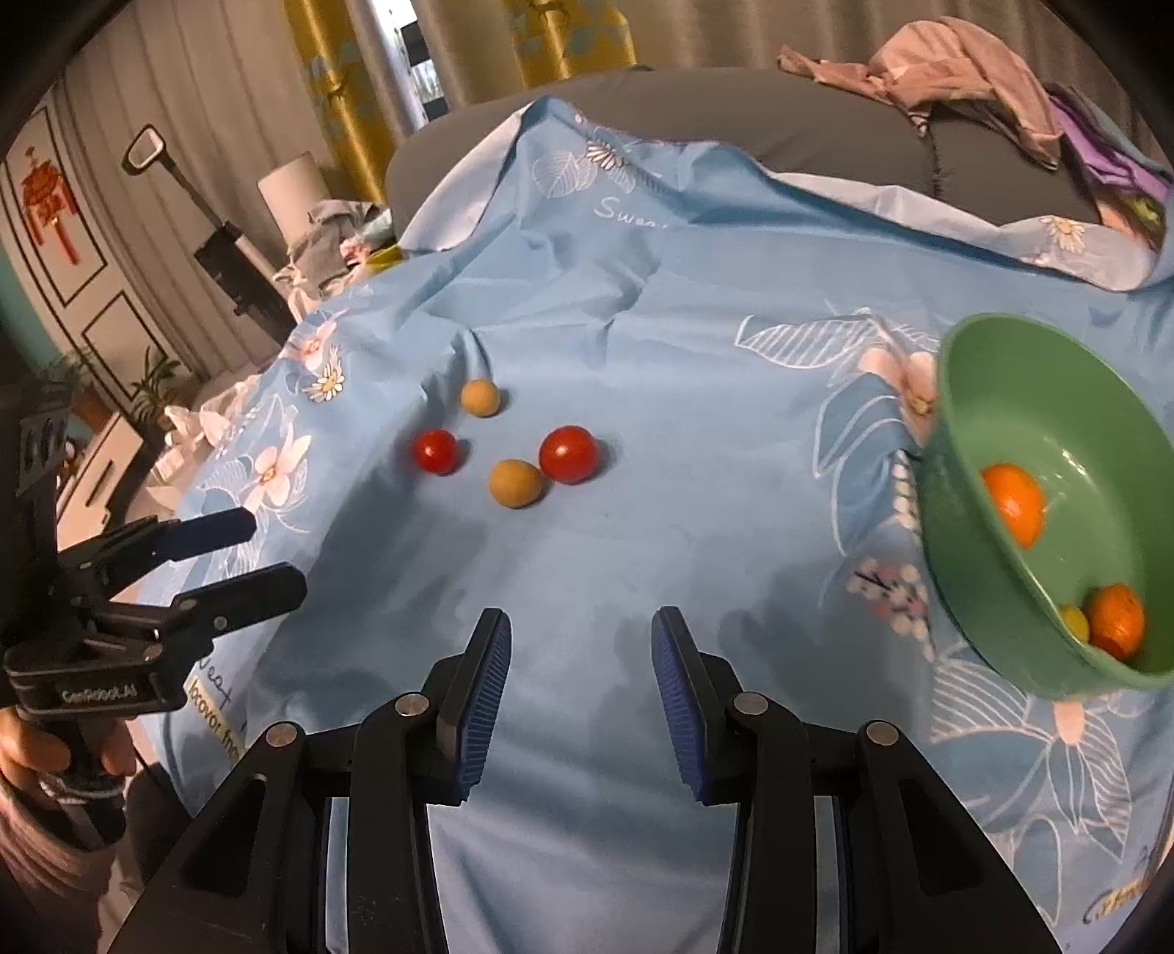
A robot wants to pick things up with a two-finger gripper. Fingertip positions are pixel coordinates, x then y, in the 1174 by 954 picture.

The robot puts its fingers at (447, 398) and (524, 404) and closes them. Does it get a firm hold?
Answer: No

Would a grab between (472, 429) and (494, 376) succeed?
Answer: Yes

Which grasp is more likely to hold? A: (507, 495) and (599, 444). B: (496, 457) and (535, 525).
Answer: B

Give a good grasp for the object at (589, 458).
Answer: [[535, 446], [558, 503]]

